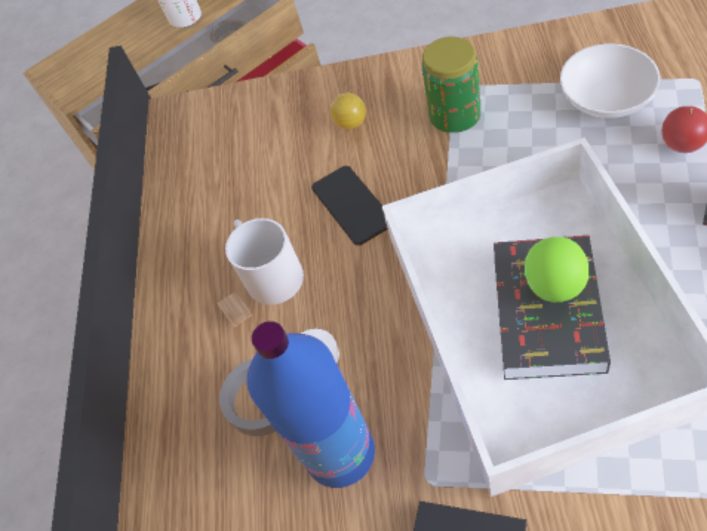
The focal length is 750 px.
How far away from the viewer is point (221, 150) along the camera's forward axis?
1.251 meters

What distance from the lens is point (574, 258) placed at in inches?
34.65

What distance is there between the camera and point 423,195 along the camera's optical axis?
102.4 centimetres

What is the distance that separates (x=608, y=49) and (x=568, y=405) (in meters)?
0.600

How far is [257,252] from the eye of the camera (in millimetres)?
1089

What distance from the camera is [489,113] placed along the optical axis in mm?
1184

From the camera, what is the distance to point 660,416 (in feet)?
2.640

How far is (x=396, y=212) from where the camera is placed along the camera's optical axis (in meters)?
1.033

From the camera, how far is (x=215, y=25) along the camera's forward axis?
1.845m

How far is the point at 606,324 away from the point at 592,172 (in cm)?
21.8

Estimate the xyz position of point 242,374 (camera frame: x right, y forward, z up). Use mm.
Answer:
(-144, 992, -142)

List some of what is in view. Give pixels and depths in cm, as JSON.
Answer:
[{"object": "bowl", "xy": [609, 80], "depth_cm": 117.0}, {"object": "mug", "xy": [258, 251], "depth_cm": 108.9}]

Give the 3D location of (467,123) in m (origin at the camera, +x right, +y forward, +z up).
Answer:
(0.178, 1.156, 0.220)
